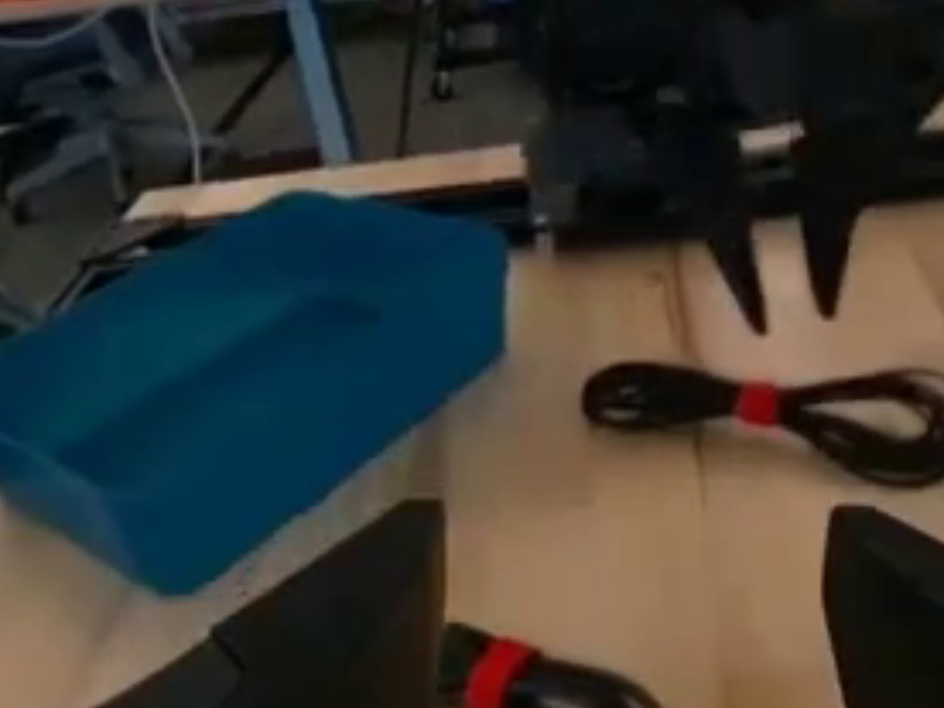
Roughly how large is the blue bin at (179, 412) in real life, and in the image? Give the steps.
Real size ≈ 27.1 cm
Opposite edges: (22, 508), (501, 242)
Size in the image = √((501 - 22)² + (508 - 242)²) = 548 px
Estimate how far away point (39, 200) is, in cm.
358.0
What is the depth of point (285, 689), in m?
0.067
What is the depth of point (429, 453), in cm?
55.9
